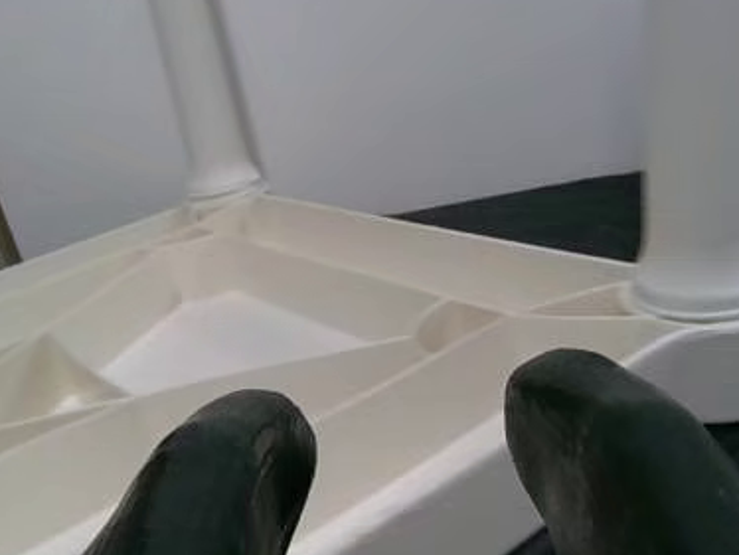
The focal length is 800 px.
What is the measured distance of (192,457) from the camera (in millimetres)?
74

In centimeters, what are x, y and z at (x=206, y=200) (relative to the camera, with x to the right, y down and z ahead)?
(-9.8, -4.6, 48.3)

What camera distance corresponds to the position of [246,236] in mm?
493

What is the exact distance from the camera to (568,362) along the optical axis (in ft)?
0.31

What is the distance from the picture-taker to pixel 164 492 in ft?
0.22

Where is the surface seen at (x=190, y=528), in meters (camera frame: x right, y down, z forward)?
(-0.015, 0.020, 0.063)

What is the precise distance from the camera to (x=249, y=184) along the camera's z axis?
49.2 cm

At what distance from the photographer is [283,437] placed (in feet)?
0.28

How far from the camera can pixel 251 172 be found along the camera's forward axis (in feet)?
1.63

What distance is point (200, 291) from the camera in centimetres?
49.1

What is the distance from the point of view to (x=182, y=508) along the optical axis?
0.07 m

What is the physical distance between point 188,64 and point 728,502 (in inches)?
17.94

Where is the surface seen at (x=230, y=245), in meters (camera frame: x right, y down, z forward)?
(-0.085, -0.019, 0.488)
